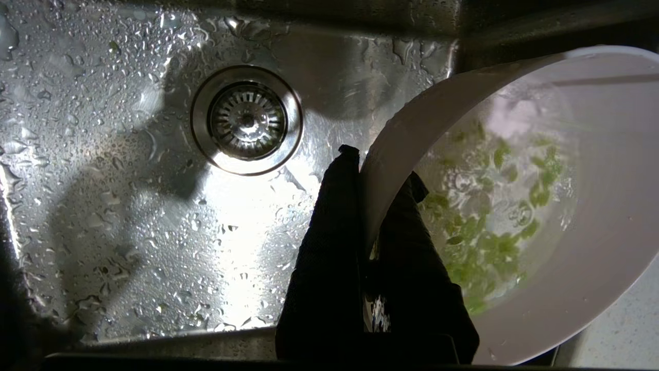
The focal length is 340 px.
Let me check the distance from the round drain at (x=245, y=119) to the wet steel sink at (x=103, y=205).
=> About 18.4 cm
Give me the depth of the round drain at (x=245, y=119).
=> About 37.9 cm
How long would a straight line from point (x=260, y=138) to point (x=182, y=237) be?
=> About 15.0 cm
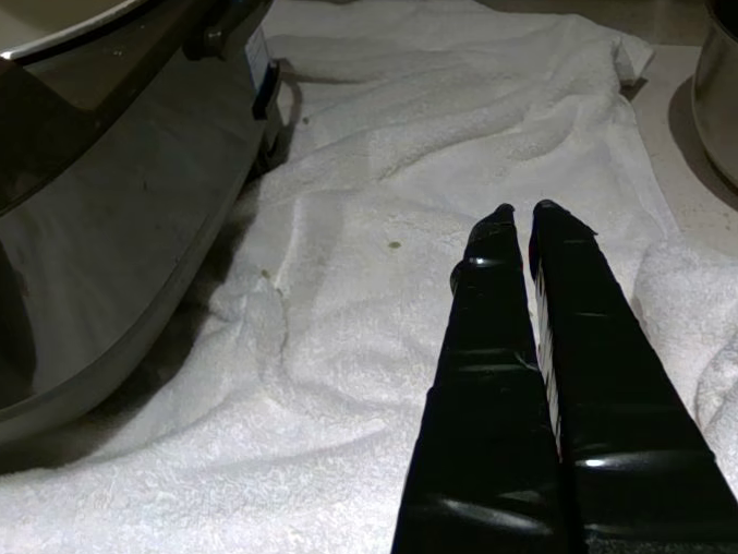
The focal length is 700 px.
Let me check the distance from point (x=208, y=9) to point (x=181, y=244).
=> About 12.3 cm
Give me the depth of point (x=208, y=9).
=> About 37.8 cm
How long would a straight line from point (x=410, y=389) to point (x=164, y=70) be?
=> About 19.3 cm
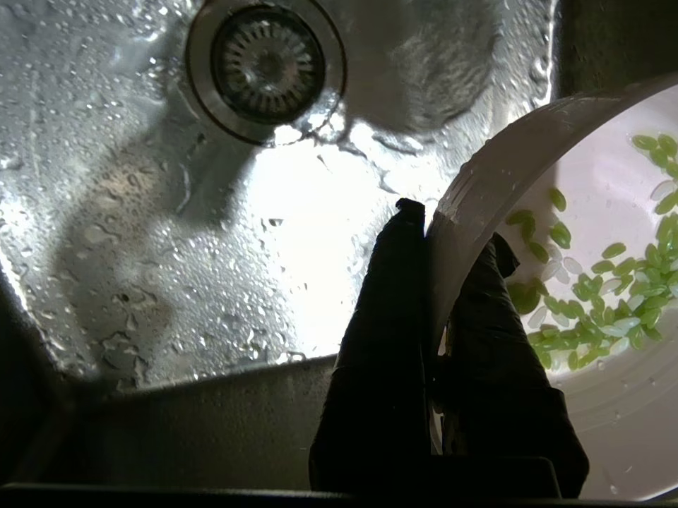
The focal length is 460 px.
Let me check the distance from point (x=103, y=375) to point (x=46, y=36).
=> About 29.3 cm
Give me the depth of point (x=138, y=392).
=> About 46.7 cm
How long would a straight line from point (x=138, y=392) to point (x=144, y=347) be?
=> About 4.9 cm
